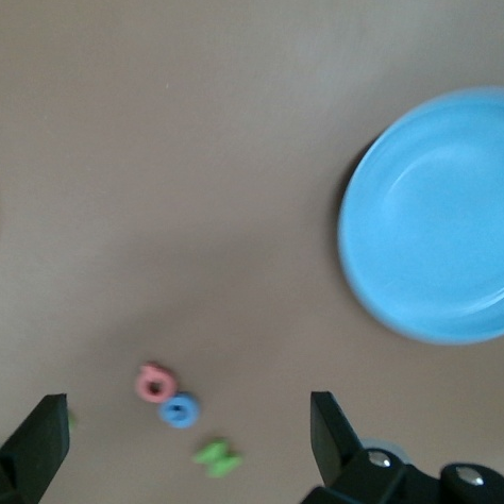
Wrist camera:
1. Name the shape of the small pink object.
A ring
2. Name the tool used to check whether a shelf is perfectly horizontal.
A spirit level
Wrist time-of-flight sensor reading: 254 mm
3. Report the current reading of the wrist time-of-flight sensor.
The wrist time-of-flight sensor reads 254 mm.
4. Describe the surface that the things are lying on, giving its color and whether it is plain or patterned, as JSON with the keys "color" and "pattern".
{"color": "greyish brown", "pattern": "plain"}
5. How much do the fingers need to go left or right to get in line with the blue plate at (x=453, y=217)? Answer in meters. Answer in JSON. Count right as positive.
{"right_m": 0.212}
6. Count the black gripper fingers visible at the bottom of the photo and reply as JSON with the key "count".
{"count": 2}
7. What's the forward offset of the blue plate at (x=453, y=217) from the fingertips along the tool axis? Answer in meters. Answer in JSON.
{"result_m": 0.187}
